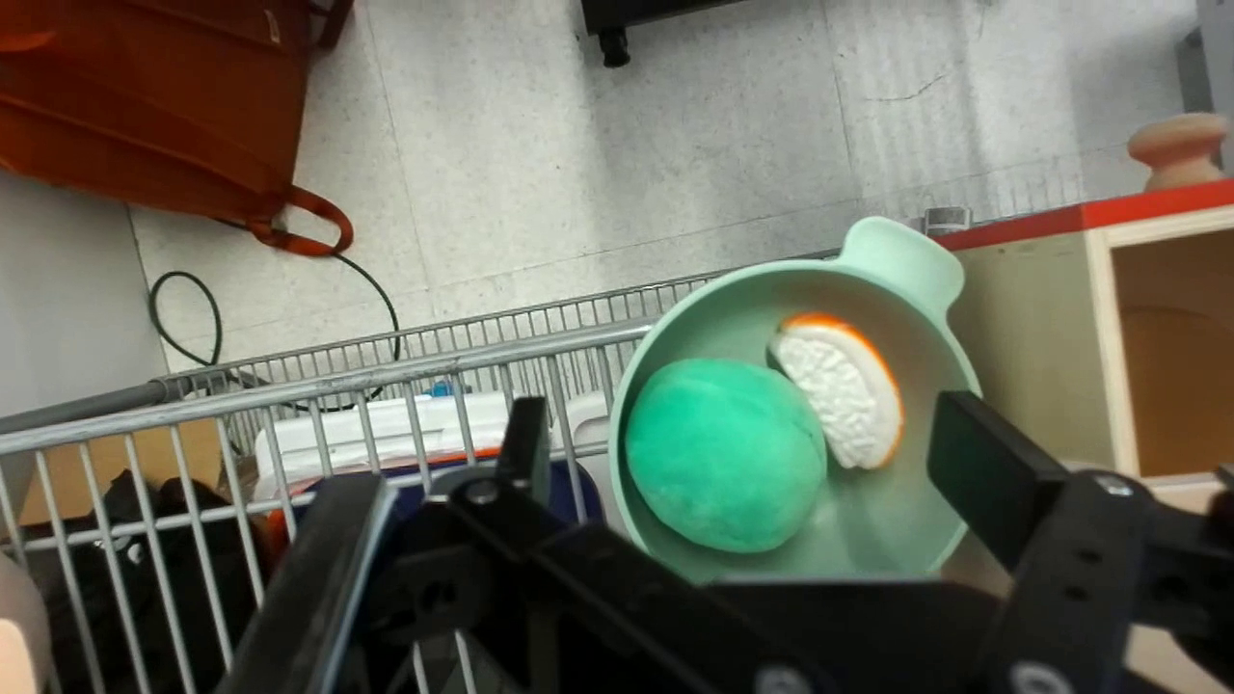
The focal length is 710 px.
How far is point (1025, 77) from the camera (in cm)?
92.2
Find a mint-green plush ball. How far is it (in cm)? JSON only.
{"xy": [726, 446], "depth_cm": 21.0}
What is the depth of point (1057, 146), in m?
0.93
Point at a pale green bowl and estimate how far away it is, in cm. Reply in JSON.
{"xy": [884, 528], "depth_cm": 24.3}
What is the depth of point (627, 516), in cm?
22.6
